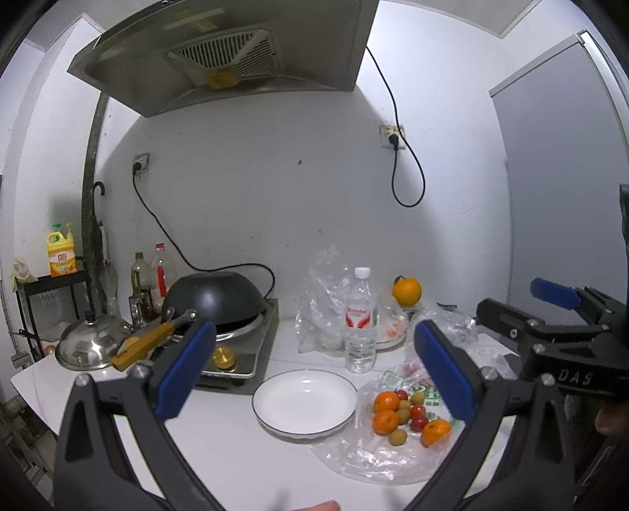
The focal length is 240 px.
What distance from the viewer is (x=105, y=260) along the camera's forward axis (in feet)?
2.489

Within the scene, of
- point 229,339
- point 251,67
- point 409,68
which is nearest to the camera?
point 229,339

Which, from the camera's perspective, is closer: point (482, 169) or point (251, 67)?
point (251, 67)

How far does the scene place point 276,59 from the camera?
0.593m

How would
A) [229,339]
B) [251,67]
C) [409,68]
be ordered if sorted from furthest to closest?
1. [409,68]
2. [251,67]
3. [229,339]

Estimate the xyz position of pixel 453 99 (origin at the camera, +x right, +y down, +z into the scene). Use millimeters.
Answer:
(594, -654, 731)

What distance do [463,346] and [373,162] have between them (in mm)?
635

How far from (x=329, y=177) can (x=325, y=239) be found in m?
0.210

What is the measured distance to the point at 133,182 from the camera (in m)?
0.758

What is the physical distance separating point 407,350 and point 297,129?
0.746 meters

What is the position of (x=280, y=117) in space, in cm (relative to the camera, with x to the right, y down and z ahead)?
(-11.3, -48.5, 75.3)

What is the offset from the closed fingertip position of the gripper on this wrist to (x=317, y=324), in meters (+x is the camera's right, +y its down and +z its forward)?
(0.012, 0.124, 0.399)

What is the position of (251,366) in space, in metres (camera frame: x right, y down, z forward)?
(-0.110, 0.200, 0.387)

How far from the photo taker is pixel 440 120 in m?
0.743

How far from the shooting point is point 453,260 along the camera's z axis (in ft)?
2.602

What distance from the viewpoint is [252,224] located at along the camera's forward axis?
0.788 m

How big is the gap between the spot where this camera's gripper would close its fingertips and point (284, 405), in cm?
32.2

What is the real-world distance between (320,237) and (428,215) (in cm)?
39.5

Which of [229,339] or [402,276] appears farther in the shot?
[402,276]

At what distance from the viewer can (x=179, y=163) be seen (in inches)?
30.22

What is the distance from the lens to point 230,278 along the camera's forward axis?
612 millimetres

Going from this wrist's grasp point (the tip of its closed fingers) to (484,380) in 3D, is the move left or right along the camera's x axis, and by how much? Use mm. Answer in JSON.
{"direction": "right", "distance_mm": 58}

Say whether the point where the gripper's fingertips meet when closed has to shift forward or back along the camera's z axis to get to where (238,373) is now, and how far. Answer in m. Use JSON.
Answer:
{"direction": "forward", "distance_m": 0.238}

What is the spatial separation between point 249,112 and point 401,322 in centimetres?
84.5

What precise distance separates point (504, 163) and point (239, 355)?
1.195 meters

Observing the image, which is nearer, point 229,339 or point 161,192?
point 229,339

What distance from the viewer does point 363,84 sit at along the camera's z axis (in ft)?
2.413
